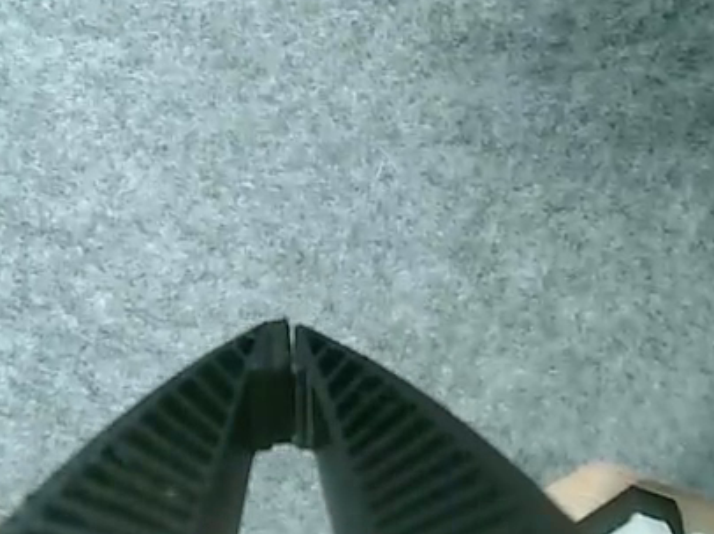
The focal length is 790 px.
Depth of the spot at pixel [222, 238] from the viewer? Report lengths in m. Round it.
About 0.23 meters
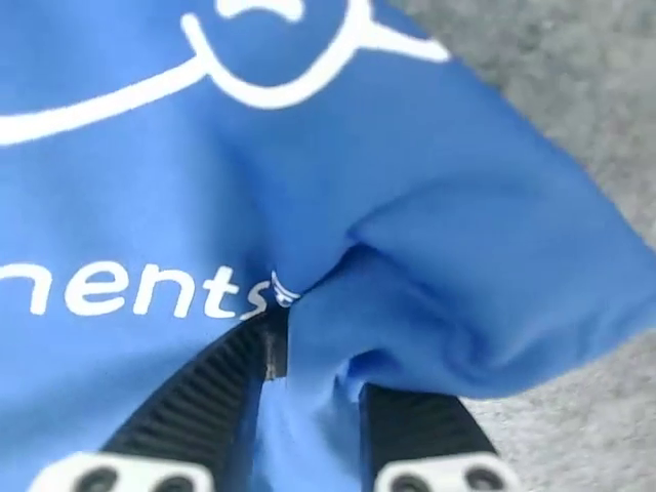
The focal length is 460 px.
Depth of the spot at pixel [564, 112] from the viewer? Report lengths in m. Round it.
About 0.09 meters
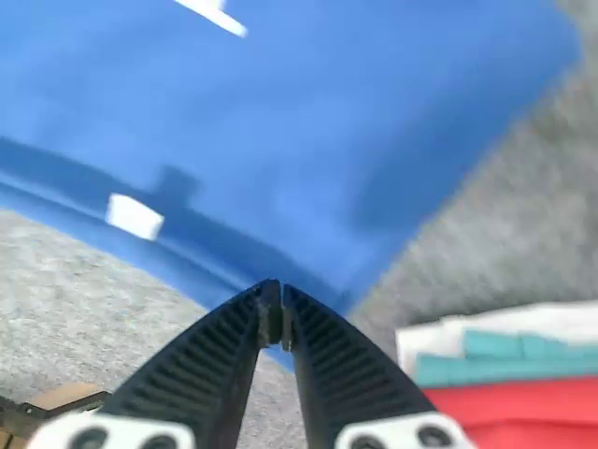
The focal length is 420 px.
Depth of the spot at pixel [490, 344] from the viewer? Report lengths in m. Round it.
About 0.15 meters
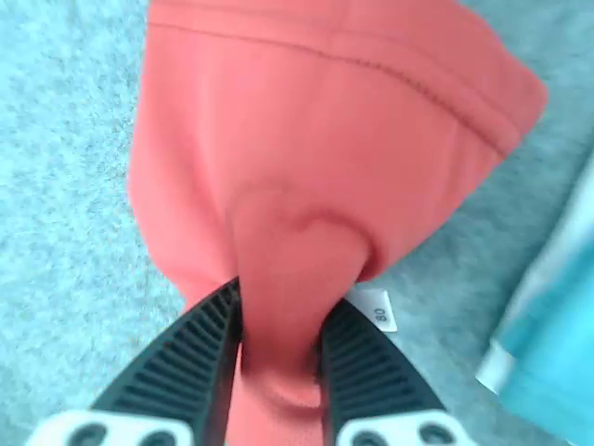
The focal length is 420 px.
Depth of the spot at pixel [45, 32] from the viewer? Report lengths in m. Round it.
About 0.21 meters
